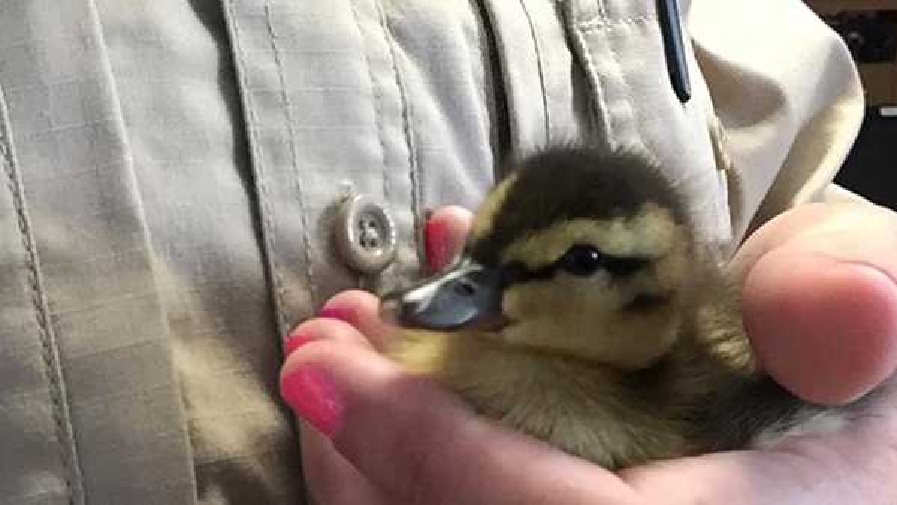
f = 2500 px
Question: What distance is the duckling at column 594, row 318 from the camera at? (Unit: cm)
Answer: Approximately 36.4cm

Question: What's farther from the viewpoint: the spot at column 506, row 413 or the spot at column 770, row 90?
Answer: The spot at column 770, row 90

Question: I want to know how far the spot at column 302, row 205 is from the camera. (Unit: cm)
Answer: Approximately 38.1cm

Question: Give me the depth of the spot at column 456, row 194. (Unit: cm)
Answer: Approximately 40.1cm

